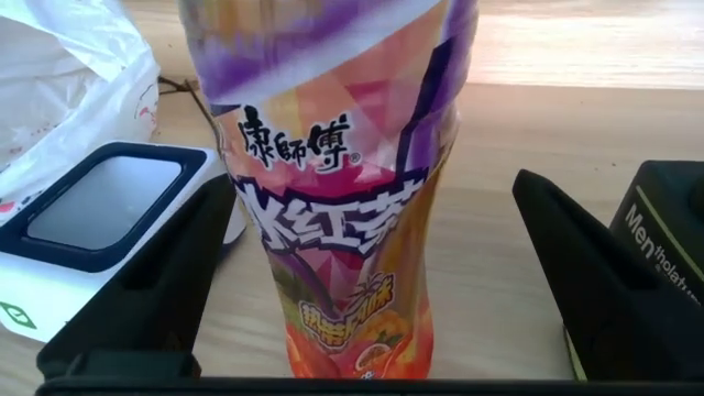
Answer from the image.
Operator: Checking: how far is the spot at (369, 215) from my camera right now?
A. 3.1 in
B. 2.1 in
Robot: A
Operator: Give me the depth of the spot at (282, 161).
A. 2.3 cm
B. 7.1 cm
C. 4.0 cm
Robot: B
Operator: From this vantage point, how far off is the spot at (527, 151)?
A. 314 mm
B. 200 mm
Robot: A
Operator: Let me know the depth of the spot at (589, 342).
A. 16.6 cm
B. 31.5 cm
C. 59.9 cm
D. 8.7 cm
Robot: D
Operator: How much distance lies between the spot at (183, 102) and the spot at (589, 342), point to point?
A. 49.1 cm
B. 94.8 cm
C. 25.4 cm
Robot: A
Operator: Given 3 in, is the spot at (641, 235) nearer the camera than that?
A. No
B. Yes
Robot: A
